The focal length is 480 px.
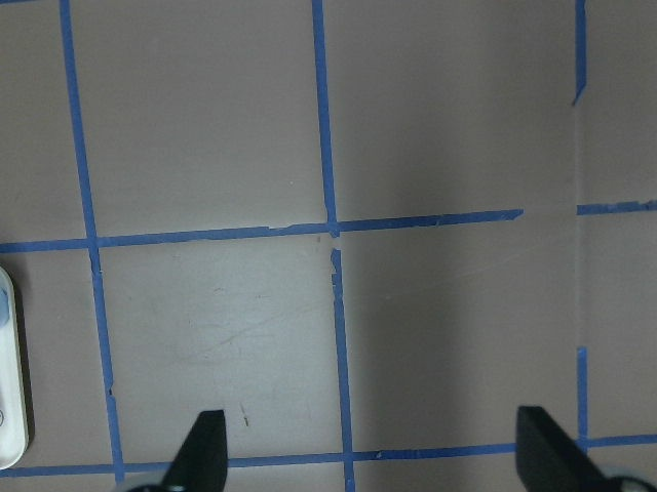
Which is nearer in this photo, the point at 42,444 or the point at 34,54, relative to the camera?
the point at 34,54

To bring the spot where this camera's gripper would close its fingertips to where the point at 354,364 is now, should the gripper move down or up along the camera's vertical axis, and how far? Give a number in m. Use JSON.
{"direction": "down", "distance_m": 0.061}

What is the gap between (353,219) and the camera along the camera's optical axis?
0.468m

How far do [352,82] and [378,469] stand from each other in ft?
1.288

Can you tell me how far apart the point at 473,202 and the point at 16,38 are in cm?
46.9

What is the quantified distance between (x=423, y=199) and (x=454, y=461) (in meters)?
0.273

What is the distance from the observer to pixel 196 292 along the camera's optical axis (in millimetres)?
479

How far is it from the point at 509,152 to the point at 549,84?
0.237ft

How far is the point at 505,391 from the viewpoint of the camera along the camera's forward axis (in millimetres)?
483

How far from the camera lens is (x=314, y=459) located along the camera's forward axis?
0.496 meters

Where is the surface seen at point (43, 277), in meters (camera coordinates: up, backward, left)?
(-0.030, -0.481, 0.291)

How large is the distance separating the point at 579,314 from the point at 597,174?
0.452 ft

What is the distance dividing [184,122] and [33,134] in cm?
15.0

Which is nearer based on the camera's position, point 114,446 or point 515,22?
point 515,22

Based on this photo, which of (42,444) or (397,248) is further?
(42,444)

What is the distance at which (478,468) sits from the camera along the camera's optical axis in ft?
1.615

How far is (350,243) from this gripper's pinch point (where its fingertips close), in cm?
31.6

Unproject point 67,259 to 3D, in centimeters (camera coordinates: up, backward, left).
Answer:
(-1.2, -47.8, 26.6)

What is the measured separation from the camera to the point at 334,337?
481mm

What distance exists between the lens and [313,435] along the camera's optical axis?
493mm

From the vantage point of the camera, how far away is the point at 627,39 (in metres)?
0.444

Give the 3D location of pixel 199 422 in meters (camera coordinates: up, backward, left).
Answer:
(-0.051, -0.138, 0.038)

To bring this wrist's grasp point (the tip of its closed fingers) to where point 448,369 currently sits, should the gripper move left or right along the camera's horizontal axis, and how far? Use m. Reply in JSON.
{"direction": "right", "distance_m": 0.106}

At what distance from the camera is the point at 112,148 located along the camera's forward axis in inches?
18.32

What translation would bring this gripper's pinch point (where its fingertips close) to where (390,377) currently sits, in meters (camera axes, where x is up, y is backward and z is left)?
(-0.075, -0.324, -0.048)
